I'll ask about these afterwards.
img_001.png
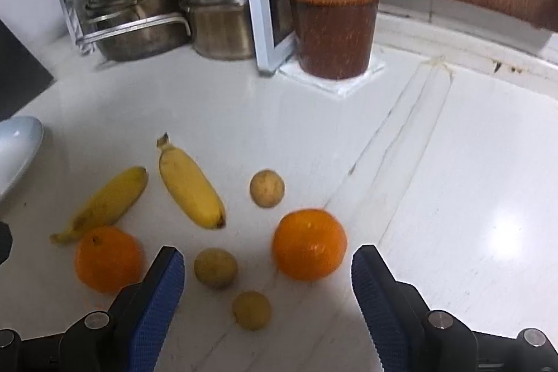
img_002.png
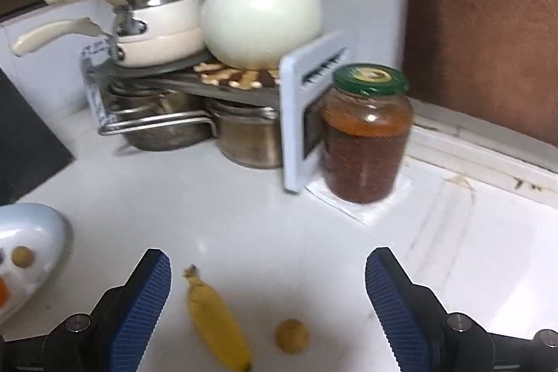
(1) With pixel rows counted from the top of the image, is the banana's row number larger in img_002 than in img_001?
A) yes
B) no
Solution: A) yes
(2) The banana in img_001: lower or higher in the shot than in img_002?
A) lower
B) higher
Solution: B) higher
